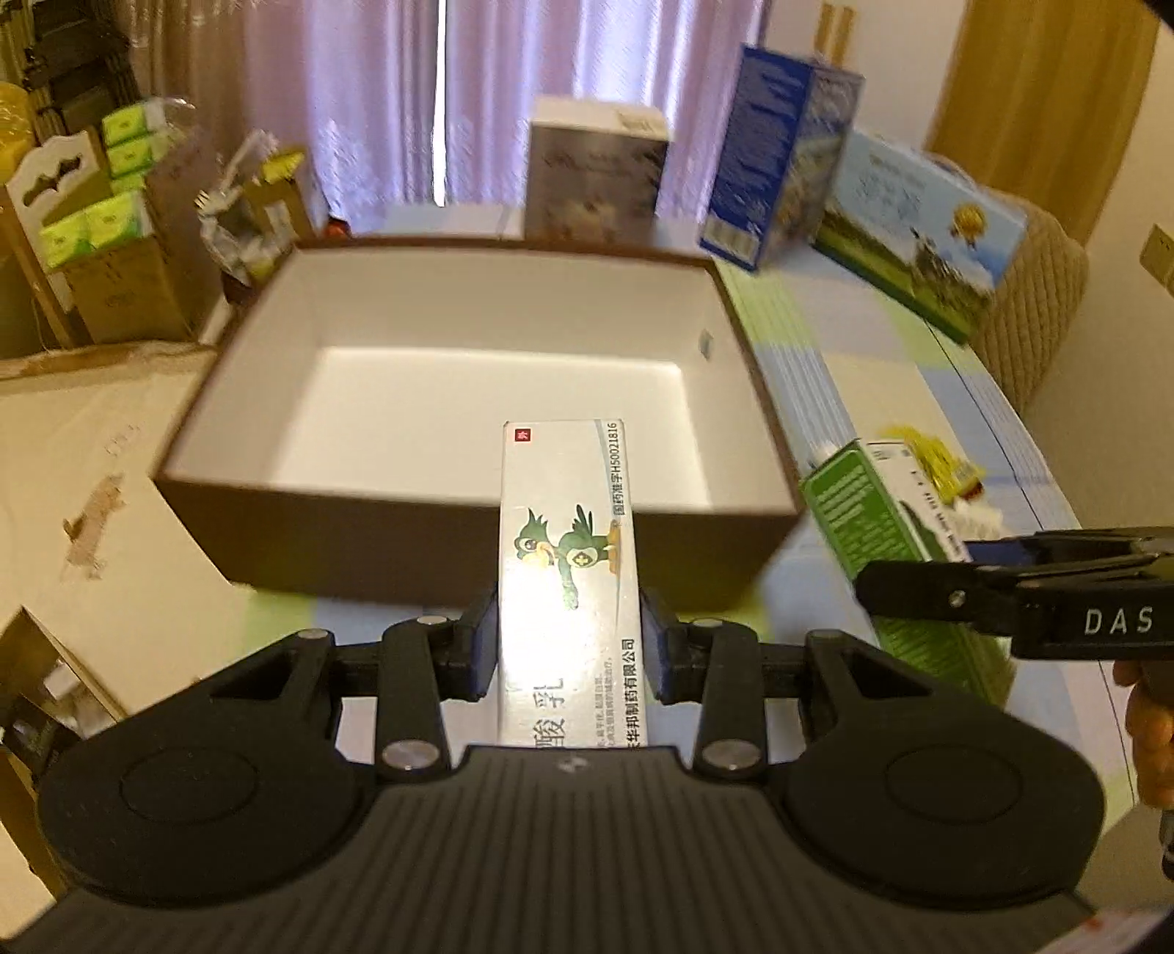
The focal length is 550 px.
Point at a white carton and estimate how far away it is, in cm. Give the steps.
Location: (569, 657)
Endpoints: (499, 583), (637, 583)
Size in pixels = 637 - 499 = 138 px
Real size ≈ 3.2 cm
Depth = focal length * real size / size in pixels = 550 * 3.2 / 138 = 12.8 cm
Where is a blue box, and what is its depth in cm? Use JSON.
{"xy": [792, 111], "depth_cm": 44.0}
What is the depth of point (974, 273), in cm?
50.9
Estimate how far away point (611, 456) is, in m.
0.139
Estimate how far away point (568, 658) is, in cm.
11.8
